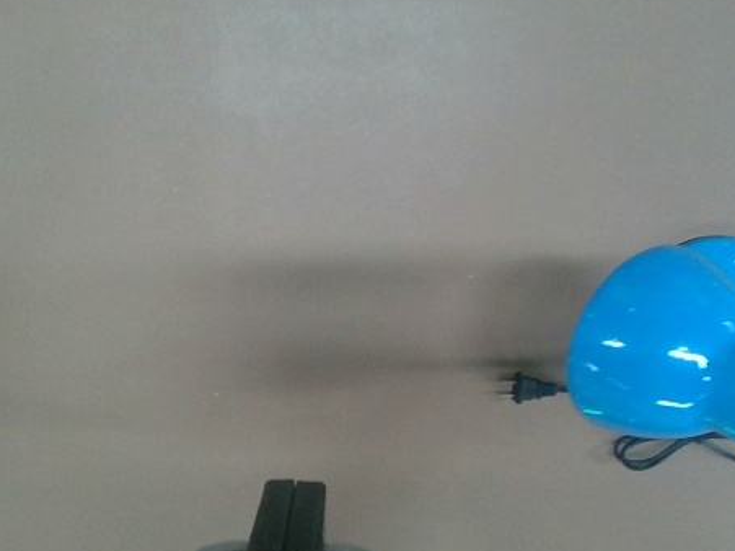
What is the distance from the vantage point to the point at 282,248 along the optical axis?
0.552 m

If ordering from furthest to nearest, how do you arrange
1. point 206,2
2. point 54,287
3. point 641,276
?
point 54,287, point 206,2, point 641,276

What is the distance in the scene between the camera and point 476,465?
601mm

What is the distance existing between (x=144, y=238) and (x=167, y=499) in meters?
0.257

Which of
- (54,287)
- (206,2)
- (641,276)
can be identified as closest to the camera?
(641,276)

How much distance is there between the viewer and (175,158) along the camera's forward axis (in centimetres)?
53.3

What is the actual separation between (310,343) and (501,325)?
0.566 ft

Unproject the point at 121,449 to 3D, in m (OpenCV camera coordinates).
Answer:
(-0.236, 0.167, 0.589)

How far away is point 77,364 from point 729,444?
0.615 metres

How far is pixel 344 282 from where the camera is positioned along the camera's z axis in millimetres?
560

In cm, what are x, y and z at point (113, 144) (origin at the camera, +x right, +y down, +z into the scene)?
(-21.7, -11.2, 52.9)

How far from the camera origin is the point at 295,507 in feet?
0.461

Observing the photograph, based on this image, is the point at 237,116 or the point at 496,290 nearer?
the point at 237,116

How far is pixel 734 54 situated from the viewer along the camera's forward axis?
52.7cm

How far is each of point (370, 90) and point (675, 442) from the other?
42.8cm

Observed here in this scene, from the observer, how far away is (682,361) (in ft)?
1.079

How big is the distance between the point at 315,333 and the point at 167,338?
13.6cm

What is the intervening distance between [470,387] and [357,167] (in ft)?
0.737

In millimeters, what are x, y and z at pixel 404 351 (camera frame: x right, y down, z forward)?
(33, 69, 575)

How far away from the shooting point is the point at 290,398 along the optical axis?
0.582m

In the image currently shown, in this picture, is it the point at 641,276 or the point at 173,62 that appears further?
the point at 173,62

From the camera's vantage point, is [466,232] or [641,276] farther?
[466,232]

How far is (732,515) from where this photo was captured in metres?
0.618
